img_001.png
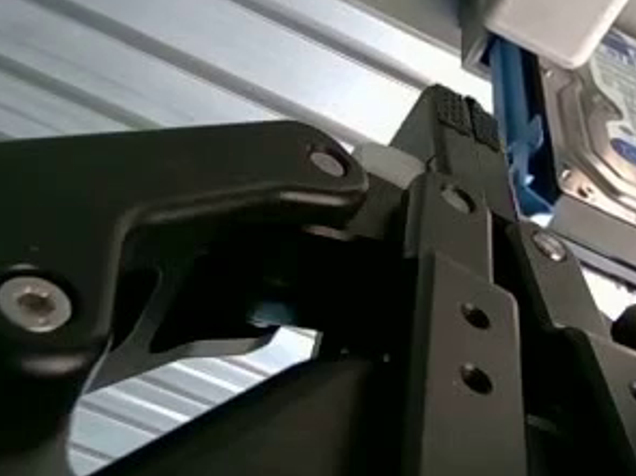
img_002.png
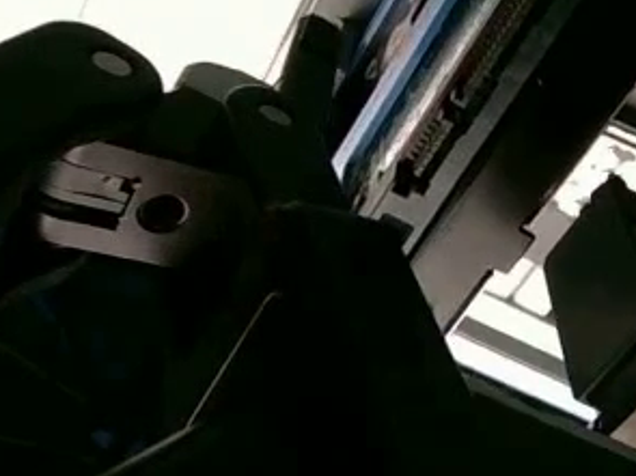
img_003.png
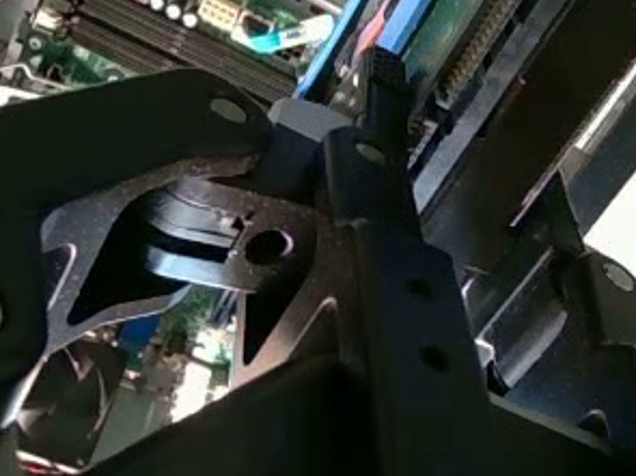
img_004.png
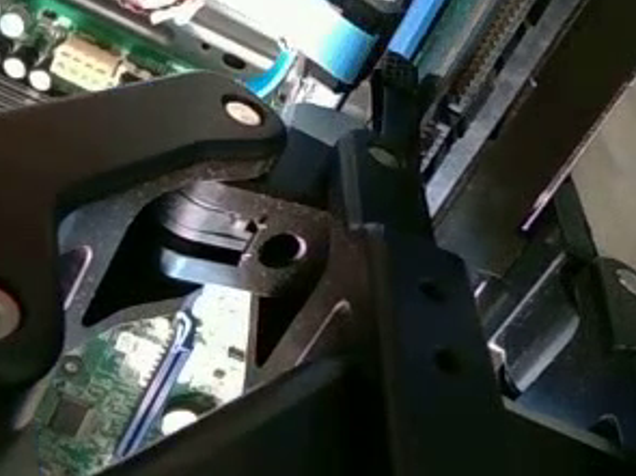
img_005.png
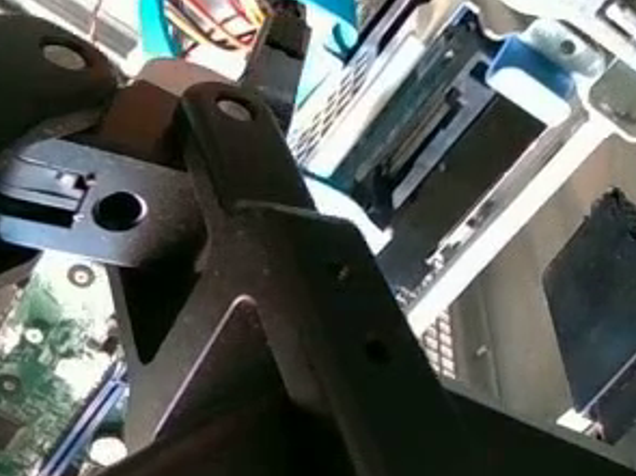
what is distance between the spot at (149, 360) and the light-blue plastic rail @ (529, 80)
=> 8.5 cm
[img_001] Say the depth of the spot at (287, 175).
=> 11.0 cm
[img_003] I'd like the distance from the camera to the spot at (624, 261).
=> 53.6 cm
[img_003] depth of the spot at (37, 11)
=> 44.1 cm
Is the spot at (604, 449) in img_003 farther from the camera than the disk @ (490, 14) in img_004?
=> No
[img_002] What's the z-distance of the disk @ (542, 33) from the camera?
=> 11.3 cm
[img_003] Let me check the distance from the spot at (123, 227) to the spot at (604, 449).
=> 6.3 cm
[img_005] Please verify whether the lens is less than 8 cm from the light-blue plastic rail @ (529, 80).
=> No
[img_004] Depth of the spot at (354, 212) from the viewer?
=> 10.8 cm
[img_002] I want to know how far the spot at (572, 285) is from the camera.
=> 14.4 cm
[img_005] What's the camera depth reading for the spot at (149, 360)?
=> 11.4 cm
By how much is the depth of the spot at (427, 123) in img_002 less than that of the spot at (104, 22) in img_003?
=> 32.8 cm
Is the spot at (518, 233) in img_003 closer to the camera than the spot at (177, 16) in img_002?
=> Yes
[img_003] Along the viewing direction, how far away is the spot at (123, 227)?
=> 10.9 cm
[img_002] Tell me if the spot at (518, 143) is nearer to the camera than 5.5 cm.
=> No
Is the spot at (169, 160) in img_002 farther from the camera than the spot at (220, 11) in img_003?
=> No
